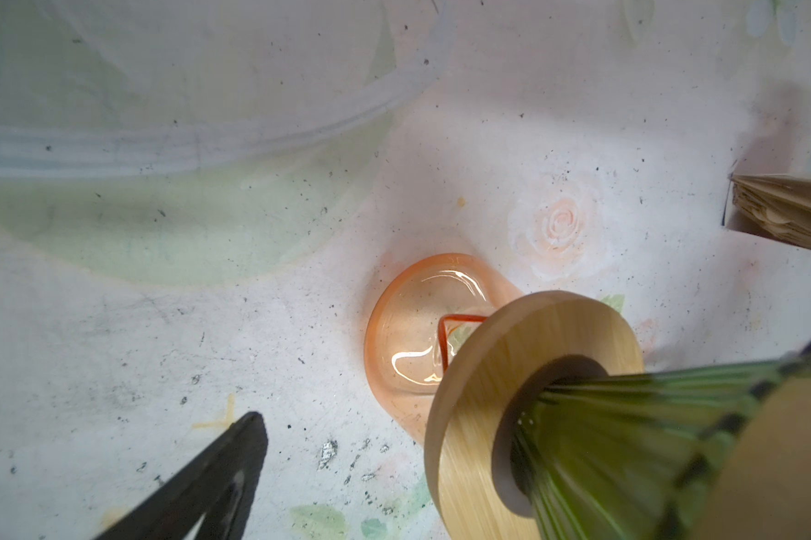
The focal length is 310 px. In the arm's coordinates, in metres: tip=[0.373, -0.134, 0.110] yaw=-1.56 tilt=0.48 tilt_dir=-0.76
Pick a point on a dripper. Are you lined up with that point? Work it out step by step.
Dripper: pixel (608, 443)
Spot straight below the gripper: (357, 324)
Error right in the picture: about 0.033 m
Error up in the picture: about 0.014 m (measured in the arm's xy plane; from this camera angle, the point appears below the landing spot)
Picture right, in the arm's axes = (cos(yaw), sin(yaw)) = (cos(-1.56), sin(-1.56)) = (0.011, -1.000)
Picture up, in the arm's axes = (-sin(yaw), cos(yaw)) = (1.000, 0.011)
Move = error right * picture right + error up * picture up = 0.033 * (0.011, -1.000) + 0.014 * (1.000, 0.011) = (0.014, -0.033) m
New position = tip + move = (0.373, -0.134) + (0.014, -0.033) = (0.387, -0.167) m
Distance to move = sqrt(0.014^2 + (-0.033)^2) = 0.036 m
Lined up (within 0.02 m)? 0.036 >= 0.02, so no
